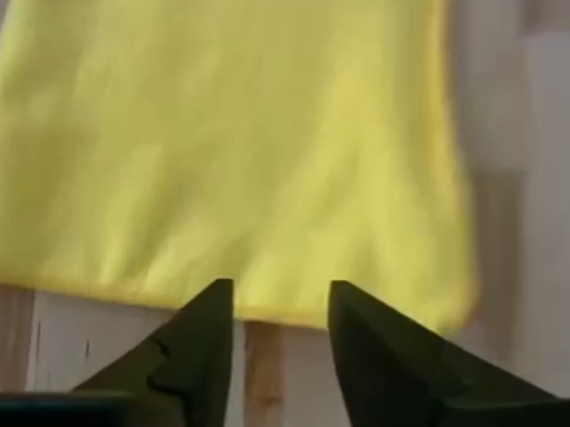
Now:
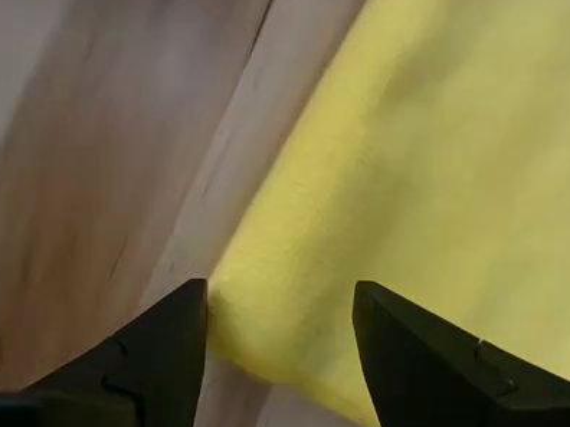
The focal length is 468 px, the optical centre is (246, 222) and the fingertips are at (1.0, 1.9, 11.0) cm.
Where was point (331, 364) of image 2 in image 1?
[45, 261]
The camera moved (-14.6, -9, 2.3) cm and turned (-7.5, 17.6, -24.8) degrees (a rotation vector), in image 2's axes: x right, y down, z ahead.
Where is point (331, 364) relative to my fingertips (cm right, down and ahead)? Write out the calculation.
Same point in image 1: (45, 261)
Lens distortion: small
Corrected for the turn = (45, 261) rotated by (7.5, -17.6, 24.8) degrees = (-140, 59)
Shift in x = -140 − 331 = -471 px
Pixels from centre = -140 − 246 = -386 px
Depth = (focal length × move right − pixels from centre × move ahead) / shift = (468 × (-14.6) − (-386) × 2.3) / (-471) = (-6832.8 − (-887.8)) / (-471) = -5945 / (-471) = 12.6 cm
Right of the camera = (x − centre x) × depth / focal length = (331 − 246) × 12.6 / 468 = 2.3 cm
Down from the camera = (y − centre y) × depth / focal length = (364 − 222) × 12.6 / 468 = 3.8 cm
Offset = (right, down, depth) − fingertips = (2.3, 3.8, 12.6) − (1.0, 1.9, 11.0) = (1.3, 1.9, 1.6) cm
Between the fingers? no
